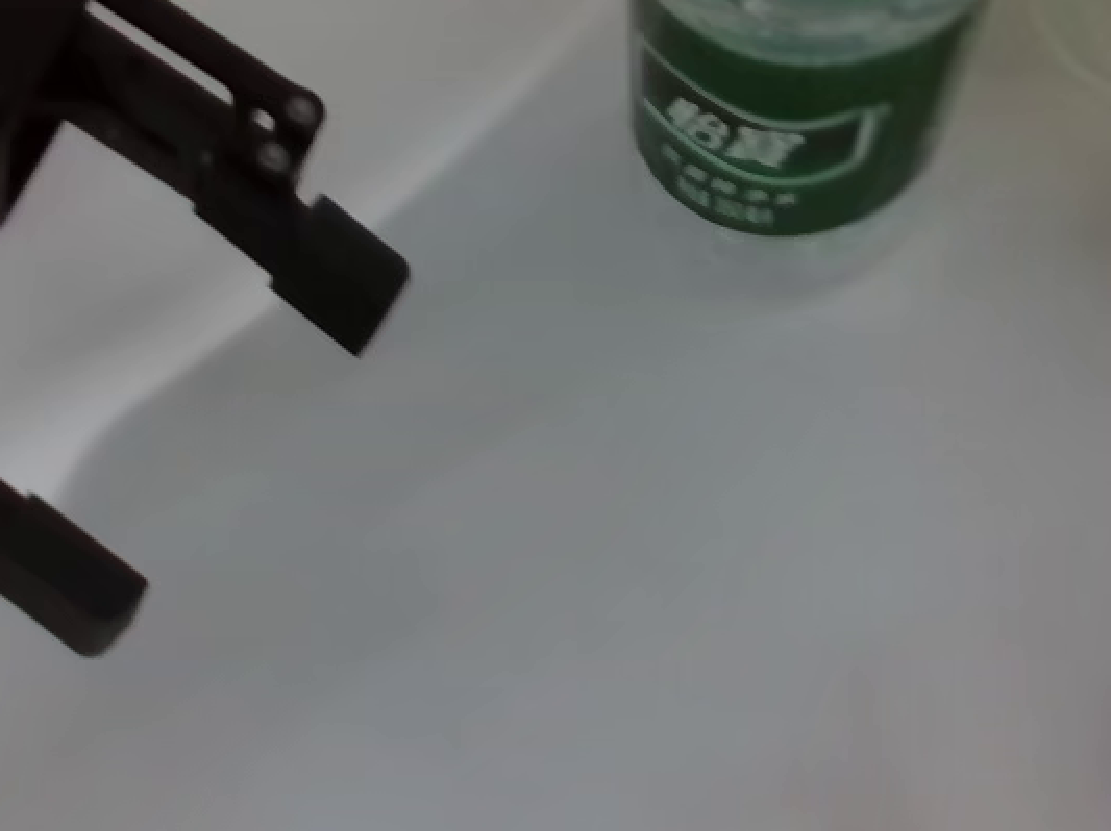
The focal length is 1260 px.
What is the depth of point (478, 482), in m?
0.262
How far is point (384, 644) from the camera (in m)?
0.255
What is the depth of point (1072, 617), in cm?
23.8
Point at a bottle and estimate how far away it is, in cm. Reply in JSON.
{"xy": [788, 109], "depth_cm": 20.0}
